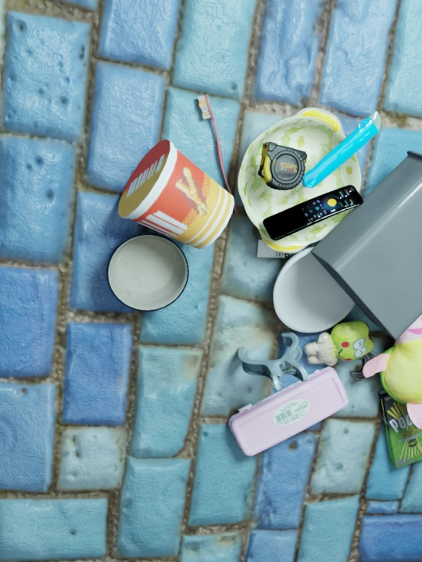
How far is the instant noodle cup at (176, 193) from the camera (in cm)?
101.6
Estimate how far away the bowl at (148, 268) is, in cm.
105.1
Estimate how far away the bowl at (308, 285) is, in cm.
114.5
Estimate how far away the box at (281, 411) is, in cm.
120.0
